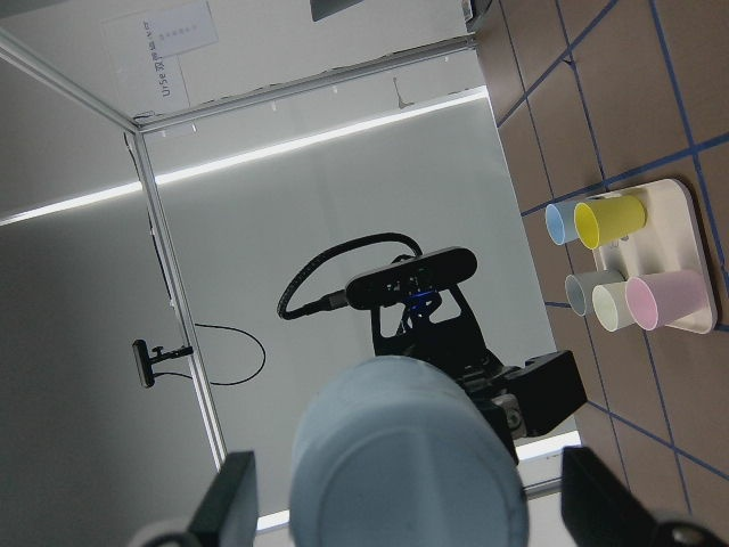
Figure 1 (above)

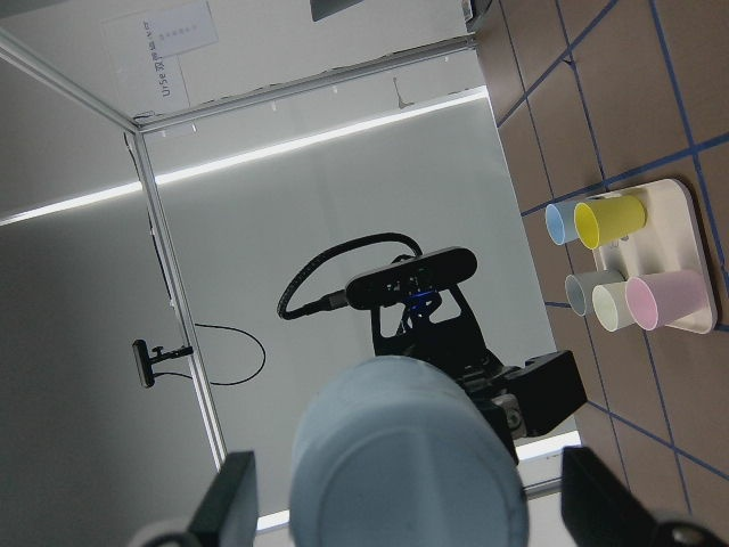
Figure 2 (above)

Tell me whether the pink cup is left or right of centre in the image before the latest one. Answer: right
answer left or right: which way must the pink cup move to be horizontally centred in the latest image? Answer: left
